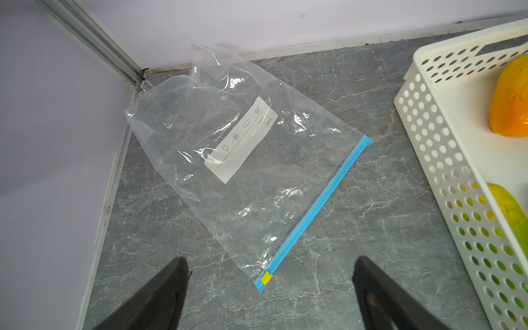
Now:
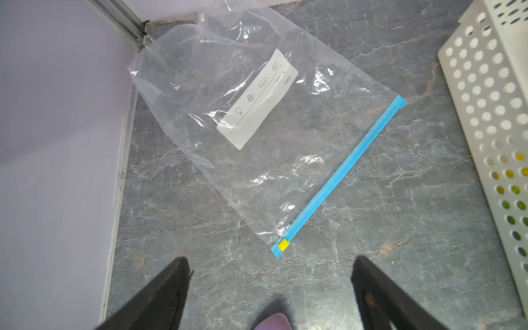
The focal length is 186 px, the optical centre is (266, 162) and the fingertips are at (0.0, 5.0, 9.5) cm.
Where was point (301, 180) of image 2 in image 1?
[283, 212]
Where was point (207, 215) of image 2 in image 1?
[191, 249]
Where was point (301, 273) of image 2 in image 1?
[283, 307]
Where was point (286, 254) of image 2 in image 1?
[269, 288]
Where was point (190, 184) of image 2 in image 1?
[176, 217]
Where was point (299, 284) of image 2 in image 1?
[282, 320]
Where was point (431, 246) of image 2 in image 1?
[404, 274]
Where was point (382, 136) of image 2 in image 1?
[354, 170]
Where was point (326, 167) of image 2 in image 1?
[305, 199]
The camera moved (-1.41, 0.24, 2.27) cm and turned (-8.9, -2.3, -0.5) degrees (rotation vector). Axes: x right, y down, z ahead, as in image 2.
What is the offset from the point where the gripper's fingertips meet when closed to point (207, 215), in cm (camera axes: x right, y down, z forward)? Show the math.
Match in image 1: (191, 249)
Lens distortion: small
With the camera's turn undone = (191, 249) rotated by (8.9, 2.3, 0.5) degrees = (203, 214)
Shift in x = 203 - 207 = -4 px, too small to triangulate
Depth: about 28.8 cm
Right of the camera: about -9.2 cm
Down from the camera: about 7.7 cm
Offset = (right, down, depth) - fingertips = (-9.2, 7.7, 28.8) - (0.0, 5.0, 9.5) = (-9.2, 2.7, 19.3) cm
Would closing now pinch that exact spot? no
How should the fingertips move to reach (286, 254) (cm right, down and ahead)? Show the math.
Match in image 1: (269, 288)
Lens distortion: small
With the camera's turn undone = (269, 288) rotated by (8.9, 2.3, 0.5) degrees = (275, 250)
Shift in x = 275 - 286 = -11 px
Pixels from centre = 275 - 266 = 9 px
Depth = (focal length * move right - pixels from centre * move ahead) / shift = (186 * (-1.41) - 9 * 2.27) / (-11) = (-262.26 - 20.43) / (-11) = -282.69 / (-11) = 25.7 cm
Right of the camera: about 2.8 cm
Down from the camera: about 11.9 cm
Offset = (right, down, depth) - fingertips = (2.8, 11.9, 25.7) - (0.0, 5.0, 9.5) = (2.8, 6.9, 16.2) cm
Would closing now pinch that exact spot? no
